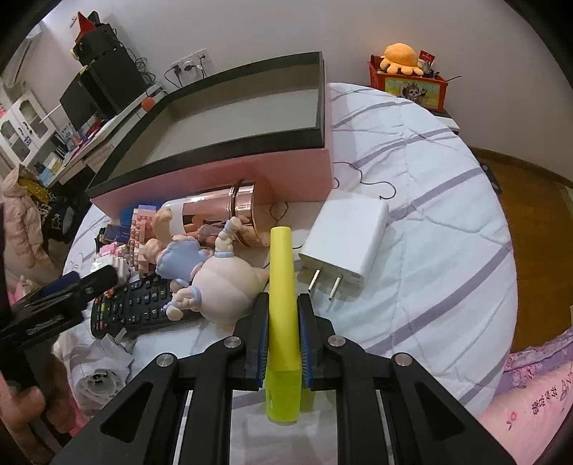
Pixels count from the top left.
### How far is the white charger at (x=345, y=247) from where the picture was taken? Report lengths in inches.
Approx. 4.5 in.

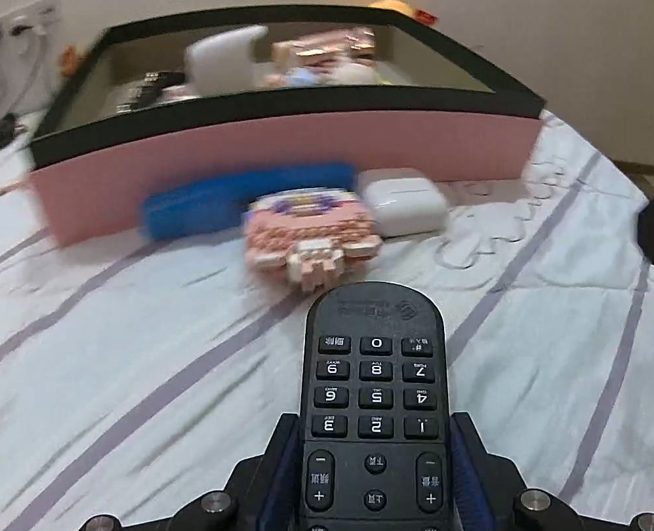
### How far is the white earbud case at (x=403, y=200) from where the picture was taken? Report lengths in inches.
Approx. 7.4 in.

